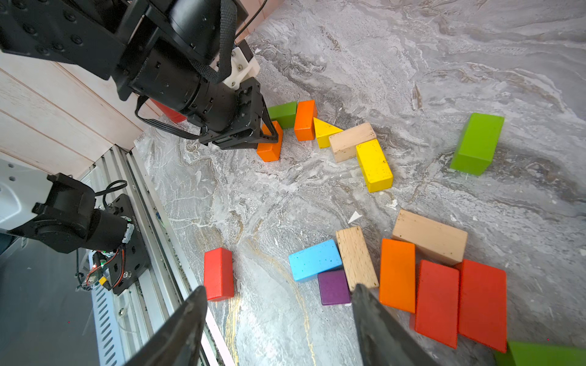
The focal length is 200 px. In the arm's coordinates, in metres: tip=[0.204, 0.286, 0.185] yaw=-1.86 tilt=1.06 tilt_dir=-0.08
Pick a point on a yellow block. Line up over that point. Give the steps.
Yellow block: pixel (377, 173)
Going straight down, the gripper lands at: (334, 309)
Error right in the image ≈ 0.074 m
Error up in the image ≈ 0.137 m
Image right, in the arm's axes = (cos(yaw), sin(yaw)) = (cos(-1.86), sin(-1.86)) = (-0.285, -0.958)
Image up, in the arm's axes = (-sin(yaw), cos(yaw)) = (0.958, -0.285)
Move = error right × image right + error up × image up = 0.074 × (-0.285, -0.958) + 0.137 × (0.958, -0.285) = (0.110, -0.110) m
Target = tip + move = (0.204, 0.286) + (0.110, -0.110) = (0.314, 0.176) m
Length of the move = √(0.110² + (-0.110)²) = 0.156 m
Lined up to begin with (within 0.02 m)? 0.156 ≥ 0.02, so no
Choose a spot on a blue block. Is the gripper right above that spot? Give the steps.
Blue block: pixel (316, 260)
Going straight down, the gripper lands at: (334, 309)
Error right in the image ≈ -0.010 m
Error up in the image ≈ 0.045 m
Image right, in the arm's axes = (cos(yaw), sin(yaw)) = (cos(-1.86), sin(-1.86)) = (-0.285, -0.958)
Image up, in the arm's axes = (-sin(yaw), cos(yaw)) = (0.958, -0.285)
Move = error right × image right + error up × image up = -0.010 × (-0.285, -0.958) + 0.045 × (0.958, -0.285) = (0.046, -0.003) m
Target = tip + move = (0.204, 0.286) + (0.046, -0.003) = (0.250, 0.283) m
Length of the move = √(0.046² + (-0.003)²) = 0.046 m
Lined up (within 0.02 m)? 0.046 ≥ 0.02, so no
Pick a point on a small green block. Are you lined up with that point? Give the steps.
Small green block: pixel (523, 353)
Going straight down, the gripper lands at: (334, 309)
Error right in the image ≈ 0.142 m
Error up in the image ≈ -0.027 m
Image right, in the arm's axes = (cos(yaw), sin(yaw)) = (cos(-1.86), sin(-1.86)) = (-0.285, -0.958)
Image up, in the arm's axes = (-sin(yaw), cos(yaw)) = (0.958, -0.285)
Move = error right × image right + error up × image up = 0.142 × (-0.285, -0.958) + (-0.027) × (0.958, -0.285) = (-0.066, -0.128) m
Target = tip + move = (0.204, 0.286) + (-0.066, -0.128) = (0.138, 0.158) m
Length of the move = √((-0.066)² + (-0.128)²) = 0.144 m
Lined up (within 0.02 m)? 0.144 ≥ 0.02, so no
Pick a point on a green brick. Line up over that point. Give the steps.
Green brick: pixel (479, 139)
Going straight down, the gripper lands at: (334, 309)
Error right in the image ≈ 0.185 m
Error up in the image ≈ 0.155 m
Image right, in the arm's axes = (cos(yaw), sin(yaw)) = (cos(-1.86), sin(-1.86)) = (-0.285, -0.958)
Image up, in the arm's axes = (-sin(yaw), cos(yaw)) = (0.958, -0.285)
Move = error right × image right + error up × image up = 0.185 × (-0.285, -0.958) + 0.155 × (0.958, -0.285) = (0.096, -0.221) m
Target = tip + move = (0.204, 0.286) + (0.096, -0.221) = (0.300, 0.065) m
Length of the move = √(0.096² + (-0.221)²) = 0.241 m
Lined up to begin with (within 0.02 m)? 0.241 ≥ 0.02, so no
